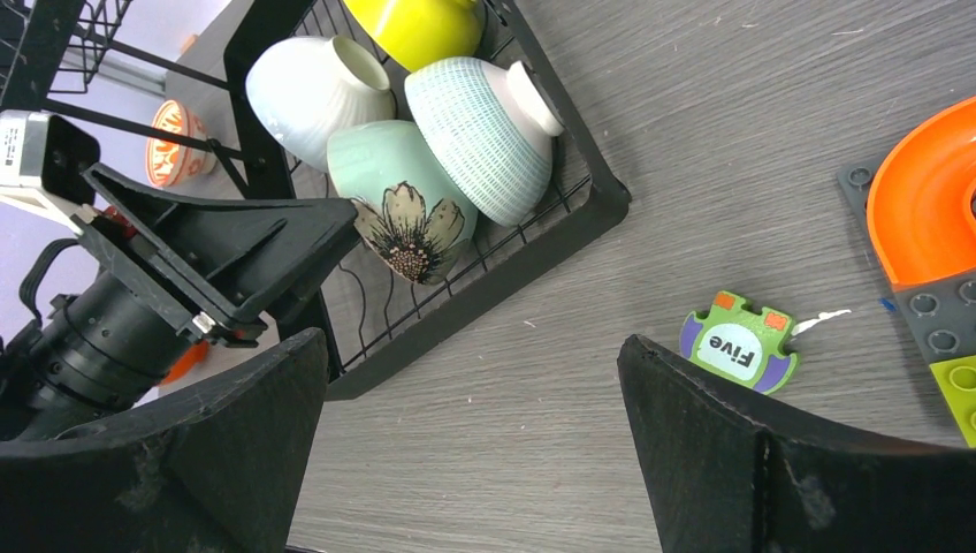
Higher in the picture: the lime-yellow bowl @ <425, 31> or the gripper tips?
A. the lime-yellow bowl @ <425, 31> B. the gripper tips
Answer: A.
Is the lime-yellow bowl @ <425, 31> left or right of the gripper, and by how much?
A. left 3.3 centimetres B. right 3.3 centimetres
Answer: A.
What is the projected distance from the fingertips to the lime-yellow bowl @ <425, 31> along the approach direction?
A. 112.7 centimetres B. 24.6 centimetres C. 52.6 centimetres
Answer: B.
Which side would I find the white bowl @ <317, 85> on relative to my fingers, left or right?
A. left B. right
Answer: A.
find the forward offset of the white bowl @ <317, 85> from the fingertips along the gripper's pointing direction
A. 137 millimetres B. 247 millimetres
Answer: B.
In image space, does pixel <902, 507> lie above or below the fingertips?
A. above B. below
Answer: B.
